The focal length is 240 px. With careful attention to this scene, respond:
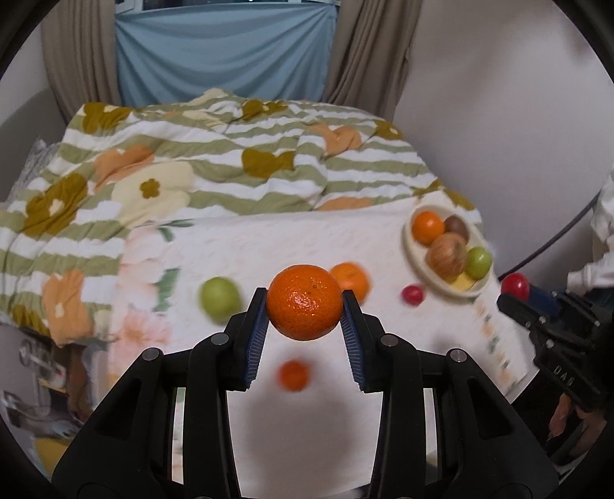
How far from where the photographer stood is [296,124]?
0.920 meters

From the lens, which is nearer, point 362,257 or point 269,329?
point 269,329

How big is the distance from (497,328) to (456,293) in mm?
145

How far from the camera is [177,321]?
25.1 centimetres

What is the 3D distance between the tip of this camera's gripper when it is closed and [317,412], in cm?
18.5

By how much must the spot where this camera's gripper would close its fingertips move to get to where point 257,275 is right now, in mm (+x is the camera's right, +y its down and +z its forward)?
(-65, 20, 181)

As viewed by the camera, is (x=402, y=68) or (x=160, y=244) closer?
(x=160, y=244)

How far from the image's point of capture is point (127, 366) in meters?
0.194

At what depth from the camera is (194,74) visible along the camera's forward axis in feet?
3.443

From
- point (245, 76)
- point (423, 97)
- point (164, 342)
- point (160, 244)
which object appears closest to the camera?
point (164, 342)

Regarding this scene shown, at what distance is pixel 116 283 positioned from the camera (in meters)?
0.254

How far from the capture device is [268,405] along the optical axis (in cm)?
21.0

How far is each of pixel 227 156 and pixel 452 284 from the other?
69.8 cm

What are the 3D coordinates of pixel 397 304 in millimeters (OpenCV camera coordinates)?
(132, 100, 313)

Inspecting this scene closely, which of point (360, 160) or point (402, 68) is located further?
point (402, 68)

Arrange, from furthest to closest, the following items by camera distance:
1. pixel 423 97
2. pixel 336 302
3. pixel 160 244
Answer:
1. pixel 423 97
2. pixel 160 244
3. pixel 336 302

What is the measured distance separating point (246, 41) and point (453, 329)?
60.70 inches

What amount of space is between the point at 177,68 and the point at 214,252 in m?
1.351

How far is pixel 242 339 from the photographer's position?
7.9cm

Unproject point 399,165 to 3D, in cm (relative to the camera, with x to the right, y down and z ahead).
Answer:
(37.5, -27.9, 86.9)

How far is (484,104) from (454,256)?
2.836ft

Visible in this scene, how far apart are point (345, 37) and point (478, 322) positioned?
1400mm

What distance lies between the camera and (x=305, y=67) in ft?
3.966

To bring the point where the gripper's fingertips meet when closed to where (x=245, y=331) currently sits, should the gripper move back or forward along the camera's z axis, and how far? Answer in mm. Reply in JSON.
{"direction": "back", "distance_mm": 47}

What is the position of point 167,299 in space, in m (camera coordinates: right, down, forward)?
(-0.183, 0.085, 0.265)

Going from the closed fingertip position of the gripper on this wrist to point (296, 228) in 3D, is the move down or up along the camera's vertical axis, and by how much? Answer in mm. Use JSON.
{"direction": "up", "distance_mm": 45}

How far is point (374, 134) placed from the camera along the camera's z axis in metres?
1.012
